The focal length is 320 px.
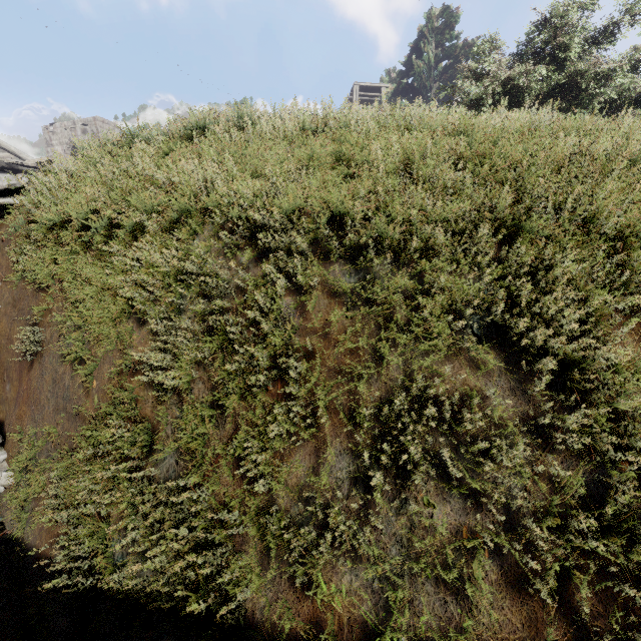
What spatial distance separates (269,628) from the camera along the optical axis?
4.76ft

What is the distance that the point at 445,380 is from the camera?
1.72 metres

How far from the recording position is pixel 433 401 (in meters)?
1.70

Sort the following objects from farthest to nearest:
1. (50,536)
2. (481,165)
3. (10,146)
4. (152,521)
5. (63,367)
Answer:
(10,146) > (63,367) > (50,536) > (481,165) > (152,521)

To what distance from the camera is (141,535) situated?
1756 mm

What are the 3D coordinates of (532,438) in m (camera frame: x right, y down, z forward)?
(1.02, 0.57, 1.55)

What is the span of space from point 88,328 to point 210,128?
1978 mm

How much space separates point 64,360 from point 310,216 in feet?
7.37

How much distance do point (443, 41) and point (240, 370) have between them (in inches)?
1550

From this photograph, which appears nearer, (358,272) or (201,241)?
(358,272)

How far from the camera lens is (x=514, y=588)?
1.35 m

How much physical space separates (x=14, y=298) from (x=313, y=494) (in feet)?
11.8

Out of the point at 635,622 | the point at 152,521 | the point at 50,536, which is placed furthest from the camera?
the point at 50,536

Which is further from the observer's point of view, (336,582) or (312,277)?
(312,277)

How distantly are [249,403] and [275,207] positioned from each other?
121 centimetres

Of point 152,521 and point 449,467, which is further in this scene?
point 152,521

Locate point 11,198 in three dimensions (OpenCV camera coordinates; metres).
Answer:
(-3.17, -1.25, 3.29)

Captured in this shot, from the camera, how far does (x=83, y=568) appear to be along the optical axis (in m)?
1.79

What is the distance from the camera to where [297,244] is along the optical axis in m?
2.10

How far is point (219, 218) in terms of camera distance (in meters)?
2.32

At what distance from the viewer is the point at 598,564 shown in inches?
51.8

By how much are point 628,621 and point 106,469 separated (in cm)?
258

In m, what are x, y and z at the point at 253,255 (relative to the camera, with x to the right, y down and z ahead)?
(-0.46, -0.45, 2.23)
